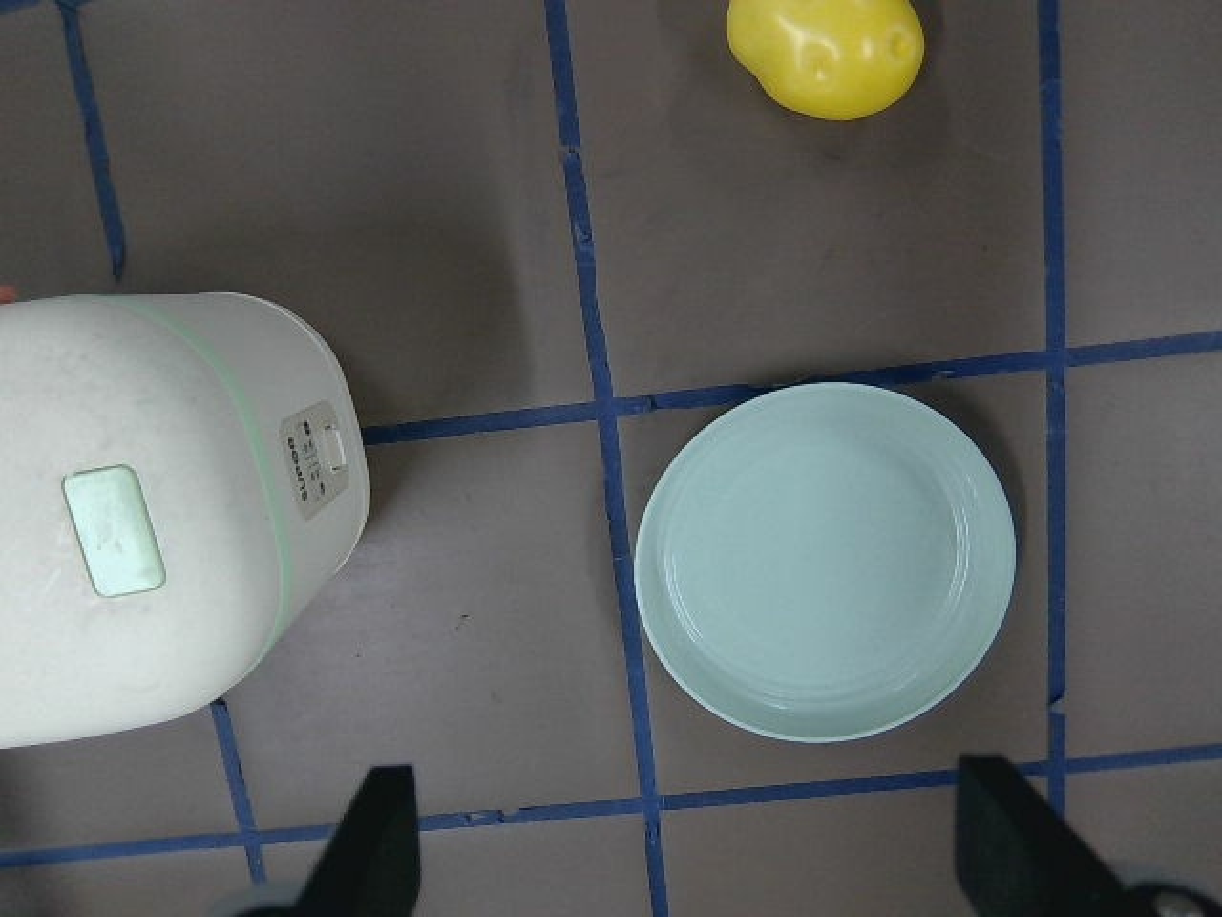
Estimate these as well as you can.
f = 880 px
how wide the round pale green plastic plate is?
20.2 cm

